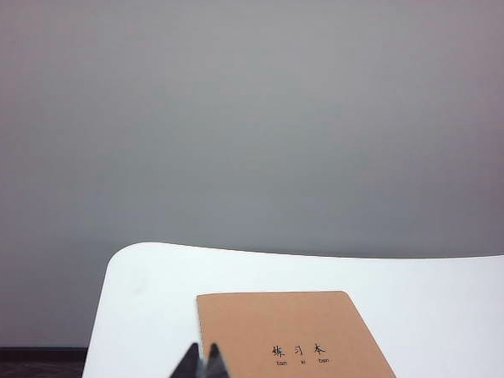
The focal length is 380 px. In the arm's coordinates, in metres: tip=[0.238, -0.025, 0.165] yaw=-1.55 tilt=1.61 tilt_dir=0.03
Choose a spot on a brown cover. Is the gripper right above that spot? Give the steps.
Brown cover: at (262, 330)
Where the gripper would land: below the picture
Offset right in the picture ~ 0.049 m
Offset up in the picture ~ 0.227 m
Picture right, in the arm's axes = (cos(yaw), sin(yaw)) = (cos(-1.55), sin(-1.55)) = (0.021, -1.000)
Picture up, in the arm's axes = (-sin(yaw), cos(yaw)) = (1.000, 0.021)
Move = offset right * picture right + offset up * picture up = 0.049 * (0.021, -1.000) + 0.227 * (1.000, 0.021) = (0.228, -0.044) m
Target = tip + move = (0.238, -0.025) + (0.228, -0.044) = (0.466, -0.069) m
Length of the move = sqrt(0.228**2 + (-0.044)**2) = 0.232 m
Lined up (within 0.02 m)? 0.232 >= 0.02, so no
